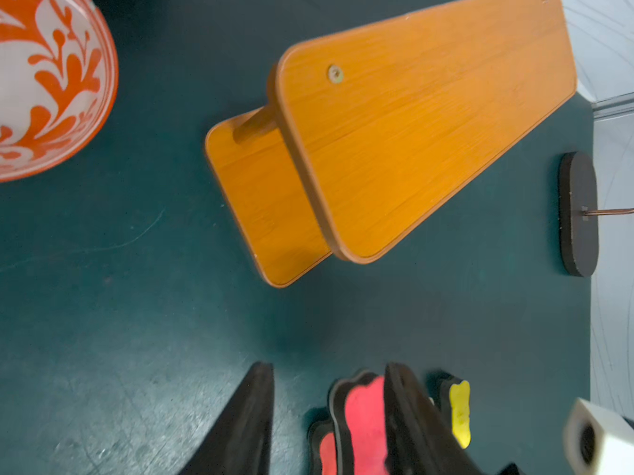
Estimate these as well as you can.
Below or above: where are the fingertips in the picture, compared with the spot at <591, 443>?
Above
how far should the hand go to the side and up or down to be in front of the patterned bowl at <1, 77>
Left: 7.2 inches / up: 2.6 inches
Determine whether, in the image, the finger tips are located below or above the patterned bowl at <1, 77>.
Below
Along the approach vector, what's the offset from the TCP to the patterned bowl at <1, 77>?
4.9 inches
